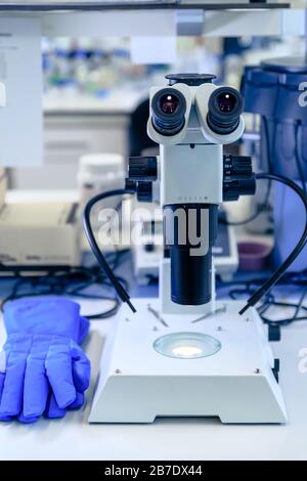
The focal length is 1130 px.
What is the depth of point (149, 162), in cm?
155.3
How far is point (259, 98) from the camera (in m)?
1.933
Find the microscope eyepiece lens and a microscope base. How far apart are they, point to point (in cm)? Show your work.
Microscope eyepiece lens: at (224, 110), depth ≈ 144.5 cm
Microscope base: at (187, 379), depth ≈ 149.2 cm
Gap across the image ≈ 35.4 cm
Depth gap = 149.2 − 144.5 = 4.7 cm
Straight-line distance = √(gap across the image² + depth gap²) = √(35.4² + 4.7²) = 35.7 cm
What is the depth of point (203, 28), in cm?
195.3
